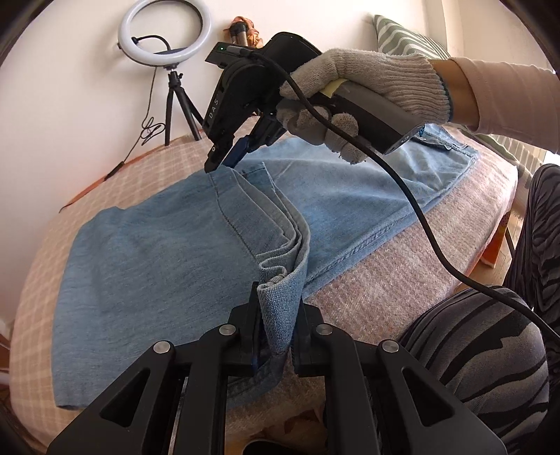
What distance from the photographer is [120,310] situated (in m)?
0.147

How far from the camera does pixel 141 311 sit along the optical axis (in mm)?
147

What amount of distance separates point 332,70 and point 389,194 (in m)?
0.152

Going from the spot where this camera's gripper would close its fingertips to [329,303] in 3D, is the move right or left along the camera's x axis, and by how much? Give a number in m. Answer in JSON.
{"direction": "right", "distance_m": 0.037}

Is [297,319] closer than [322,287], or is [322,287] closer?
[297,319]

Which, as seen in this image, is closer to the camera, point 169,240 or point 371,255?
point 371,255

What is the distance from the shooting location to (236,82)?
137 millimetres

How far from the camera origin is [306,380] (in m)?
0.105

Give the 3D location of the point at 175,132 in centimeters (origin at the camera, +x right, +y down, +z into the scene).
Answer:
(-28.7, -28.2, 52.0)

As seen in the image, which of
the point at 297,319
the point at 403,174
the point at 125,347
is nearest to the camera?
the point at 297,319

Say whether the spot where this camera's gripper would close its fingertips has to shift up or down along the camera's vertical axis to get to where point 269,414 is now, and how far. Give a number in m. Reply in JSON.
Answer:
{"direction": "down", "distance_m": 0.071}

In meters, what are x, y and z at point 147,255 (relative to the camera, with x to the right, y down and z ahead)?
(-0.131, 0.024, 0.192)

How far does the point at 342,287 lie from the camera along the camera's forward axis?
0.149 m

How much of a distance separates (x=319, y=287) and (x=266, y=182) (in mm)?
134

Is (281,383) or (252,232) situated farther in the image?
(252,232)

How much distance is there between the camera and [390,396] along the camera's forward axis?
0.043m

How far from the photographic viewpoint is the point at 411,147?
293 millimetres

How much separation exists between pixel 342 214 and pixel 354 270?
6.2 centimetres

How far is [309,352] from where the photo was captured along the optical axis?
6.8 cm

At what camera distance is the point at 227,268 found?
16.9 cm

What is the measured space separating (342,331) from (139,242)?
0.737 ft

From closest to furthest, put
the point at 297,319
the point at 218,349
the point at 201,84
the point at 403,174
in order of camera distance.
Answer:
1. the point at 218,349
2. the point at 297,319
3. the point at 403,174
4. the point at 201,84

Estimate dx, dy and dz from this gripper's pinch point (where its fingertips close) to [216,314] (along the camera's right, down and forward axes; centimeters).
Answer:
(-4.2, 2.4, 1.1)

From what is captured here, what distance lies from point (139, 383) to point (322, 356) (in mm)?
64

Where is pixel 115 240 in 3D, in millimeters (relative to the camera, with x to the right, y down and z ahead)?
(-196, 11, 210)

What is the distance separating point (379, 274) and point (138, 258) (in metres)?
0.226

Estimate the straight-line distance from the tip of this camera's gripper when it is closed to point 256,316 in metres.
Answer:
0.046
